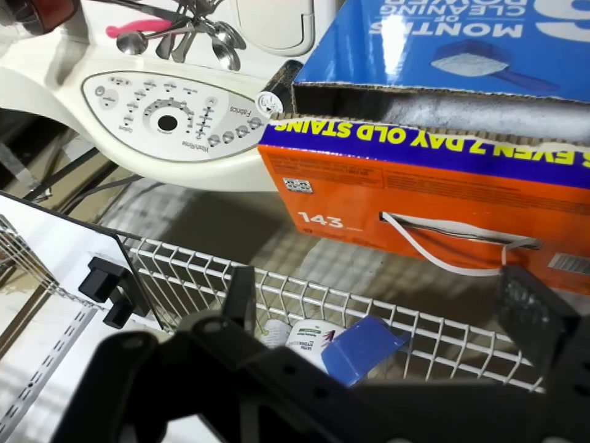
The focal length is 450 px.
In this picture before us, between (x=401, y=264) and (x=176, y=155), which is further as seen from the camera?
(x=401, y=264)

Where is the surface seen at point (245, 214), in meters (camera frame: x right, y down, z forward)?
(-0.113, -0.016, 1.029)

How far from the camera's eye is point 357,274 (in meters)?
0.91

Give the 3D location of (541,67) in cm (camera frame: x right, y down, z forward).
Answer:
(17.6, -11.0, 32.5)

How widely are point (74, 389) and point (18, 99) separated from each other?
0.55 metres

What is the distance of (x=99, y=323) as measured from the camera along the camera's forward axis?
0.89 meters

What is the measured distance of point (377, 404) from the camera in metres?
0.08

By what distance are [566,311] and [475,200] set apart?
180 millimetres

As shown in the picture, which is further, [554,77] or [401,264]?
[401,264]

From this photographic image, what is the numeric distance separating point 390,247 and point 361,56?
167mm

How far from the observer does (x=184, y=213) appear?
1050 millimetres

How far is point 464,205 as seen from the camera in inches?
12.11

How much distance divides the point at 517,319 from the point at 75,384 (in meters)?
0.86

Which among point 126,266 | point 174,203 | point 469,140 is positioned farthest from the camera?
point 174,203

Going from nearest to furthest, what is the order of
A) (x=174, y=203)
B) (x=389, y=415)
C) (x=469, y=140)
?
(x=389, y=415)
(x=469, y=140)
(x=174, y=203)

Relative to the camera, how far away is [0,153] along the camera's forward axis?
3.350 ft

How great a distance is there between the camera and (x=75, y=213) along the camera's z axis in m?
1.09

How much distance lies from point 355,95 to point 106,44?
22.02 inches

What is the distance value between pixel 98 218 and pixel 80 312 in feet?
0.85

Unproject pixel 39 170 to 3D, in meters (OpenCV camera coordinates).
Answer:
(-0.694, -0.137, 1.220)

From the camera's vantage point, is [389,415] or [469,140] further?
[469,140]

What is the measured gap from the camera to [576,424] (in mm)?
74

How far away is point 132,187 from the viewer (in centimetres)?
112.1
